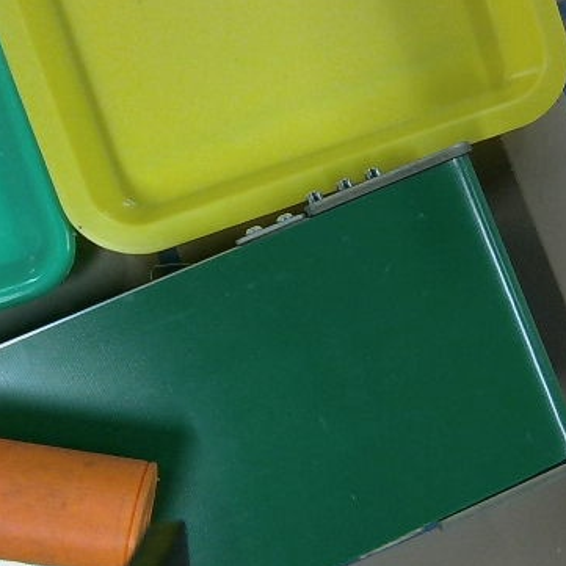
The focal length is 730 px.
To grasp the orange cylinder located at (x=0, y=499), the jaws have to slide left.
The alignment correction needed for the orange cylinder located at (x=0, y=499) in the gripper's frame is 15 centimeters left and 5 centimeters down.
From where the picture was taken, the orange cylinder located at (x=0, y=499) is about 29 centimeters away.
